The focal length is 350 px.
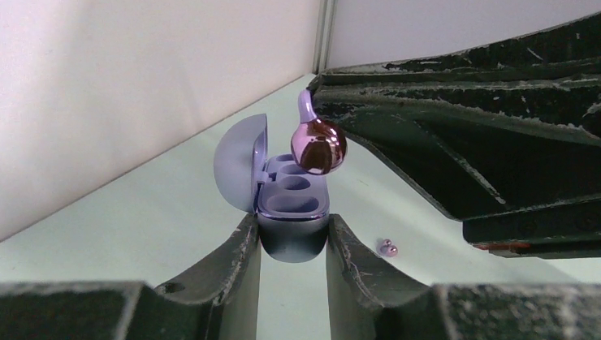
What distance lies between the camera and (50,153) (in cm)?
49.8

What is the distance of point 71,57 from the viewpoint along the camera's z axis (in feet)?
1.52

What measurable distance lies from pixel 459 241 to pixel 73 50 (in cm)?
62.2

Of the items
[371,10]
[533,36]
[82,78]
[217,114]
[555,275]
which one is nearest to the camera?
[533,36]

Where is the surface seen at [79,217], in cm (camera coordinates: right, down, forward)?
(-33.9, 7.2, 53.2)

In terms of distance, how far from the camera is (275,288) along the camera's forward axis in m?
0.08

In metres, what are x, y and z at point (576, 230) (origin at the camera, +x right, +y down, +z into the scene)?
(0.085, 0.019, 0.106)

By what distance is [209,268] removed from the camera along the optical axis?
8.6 centimetres

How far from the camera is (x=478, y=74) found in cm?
10.0

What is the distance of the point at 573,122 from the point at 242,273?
0.09 meters

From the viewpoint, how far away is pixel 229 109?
749mm

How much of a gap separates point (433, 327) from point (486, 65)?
91 millimetres

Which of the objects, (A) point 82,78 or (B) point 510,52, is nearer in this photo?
(B) point 510,52

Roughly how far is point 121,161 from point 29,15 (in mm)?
251

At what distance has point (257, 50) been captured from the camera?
28.83 inches

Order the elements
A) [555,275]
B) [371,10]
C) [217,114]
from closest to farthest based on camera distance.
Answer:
[555,275]
[217,114]
[371,10]

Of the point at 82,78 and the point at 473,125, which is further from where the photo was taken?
the point at 82,78

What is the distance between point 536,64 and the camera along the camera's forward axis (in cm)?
9.6

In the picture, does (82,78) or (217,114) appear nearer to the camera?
(82,78)

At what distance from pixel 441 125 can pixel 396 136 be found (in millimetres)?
15

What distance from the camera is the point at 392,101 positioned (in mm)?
103

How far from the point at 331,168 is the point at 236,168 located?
0.120 ft

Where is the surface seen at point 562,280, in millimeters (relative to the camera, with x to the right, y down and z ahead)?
(393, 166, 514)
